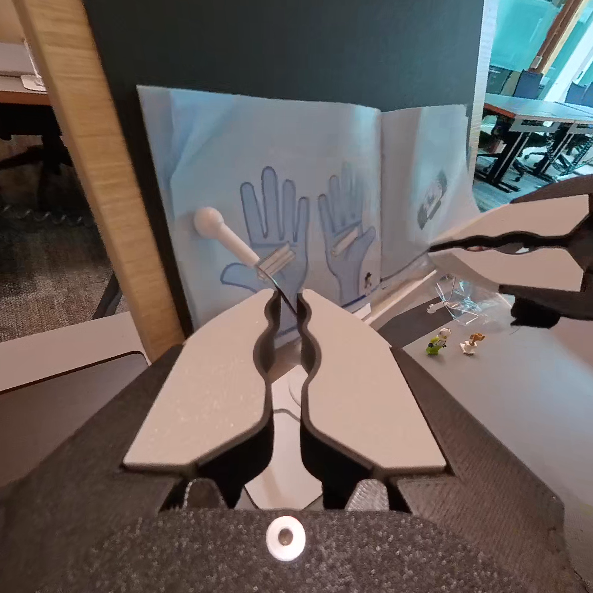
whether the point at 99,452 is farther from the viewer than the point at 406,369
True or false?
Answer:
false
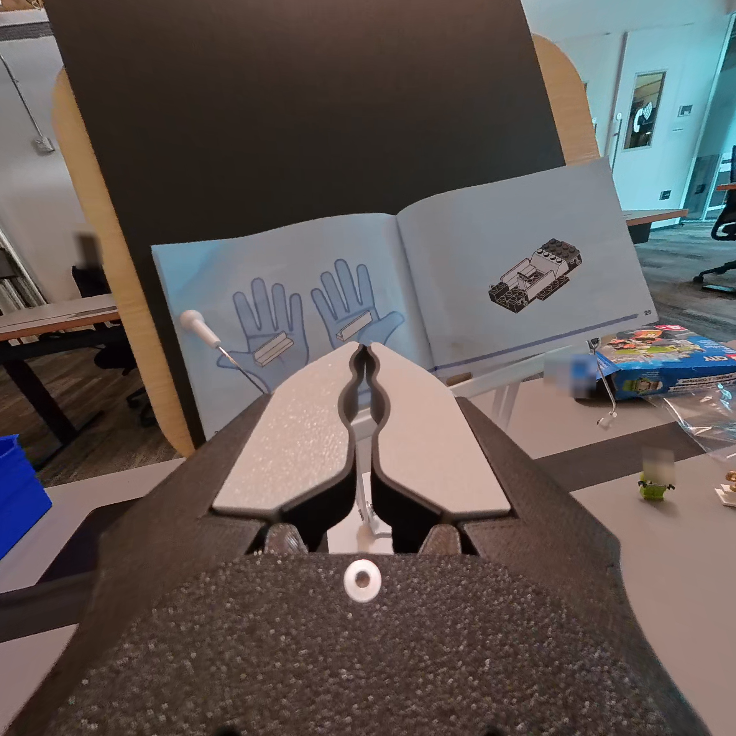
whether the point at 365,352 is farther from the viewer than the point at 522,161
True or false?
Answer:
false
